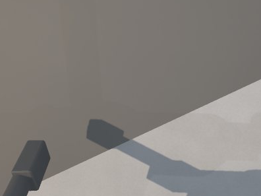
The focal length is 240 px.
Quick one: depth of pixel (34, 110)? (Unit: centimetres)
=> About 13 centimetres.
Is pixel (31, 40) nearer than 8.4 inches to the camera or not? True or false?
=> True.
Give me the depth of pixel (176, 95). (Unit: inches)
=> About 5 inches.
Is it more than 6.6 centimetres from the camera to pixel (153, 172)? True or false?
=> True.
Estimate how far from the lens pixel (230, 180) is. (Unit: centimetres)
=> About 13 centimetres.
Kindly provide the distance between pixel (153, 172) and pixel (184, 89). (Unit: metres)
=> About 0.05 metres.
